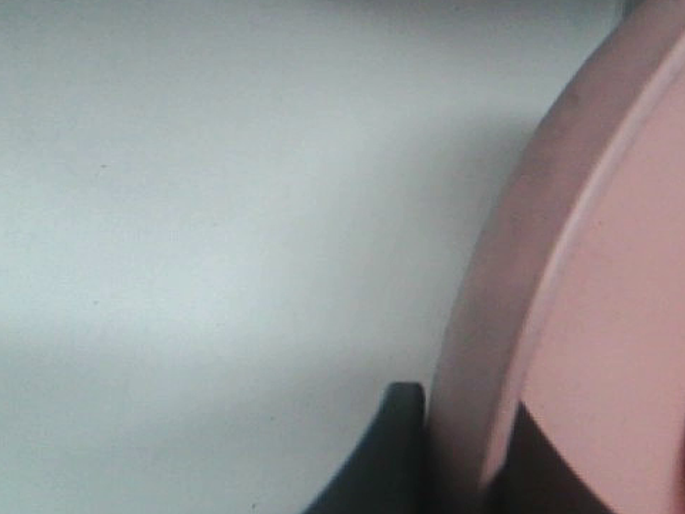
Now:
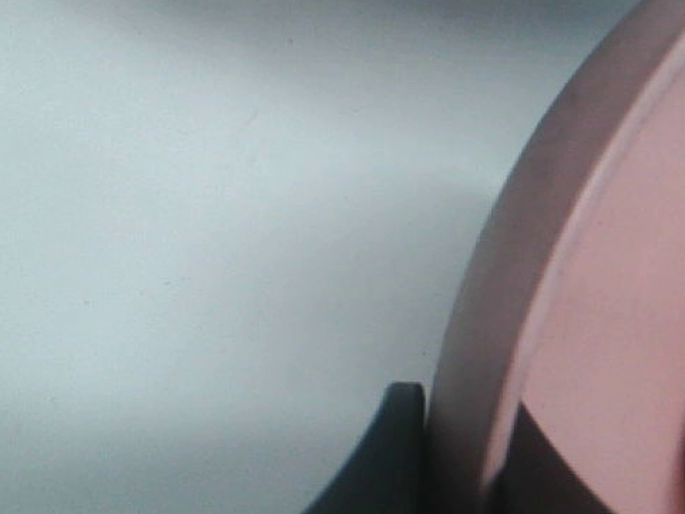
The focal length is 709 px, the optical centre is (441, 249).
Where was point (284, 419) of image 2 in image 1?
out of view
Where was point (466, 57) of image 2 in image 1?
[305, 65]
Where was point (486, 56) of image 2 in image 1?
[339, 60]
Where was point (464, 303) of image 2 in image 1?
moved
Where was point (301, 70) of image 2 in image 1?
out of view
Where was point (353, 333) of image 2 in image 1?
[124, 496]
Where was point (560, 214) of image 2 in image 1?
moved
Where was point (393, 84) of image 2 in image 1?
[175, 117]
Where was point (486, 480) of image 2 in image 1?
on the gripper
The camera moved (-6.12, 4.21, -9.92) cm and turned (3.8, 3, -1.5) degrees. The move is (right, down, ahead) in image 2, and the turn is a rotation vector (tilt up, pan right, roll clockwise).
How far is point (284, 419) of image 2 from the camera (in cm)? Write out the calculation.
Match in image 1: out of view, so can't triangulate
Depth by eye ≈ 26.3 cm
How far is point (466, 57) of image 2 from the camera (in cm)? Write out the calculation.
Match in image 1: (305, 65)
Lens distortion: small
Without the rotation = (305, 65) rotated by (-3.8, -3, 1.5) degrees = (273, 109)
Disparity in x = 273 - 466 = -193 px
Pixels from centre = 273 - 441 = -168 px
Depth = (focal length × move right - pixels from centre × move ahead) / disparity = (709 × (-6.12) - (-168) × (-9.92)) / (-193) = (-4339.08 - 1666.56) / (-193) = -6005.64 / (-193) = 31.1 cm
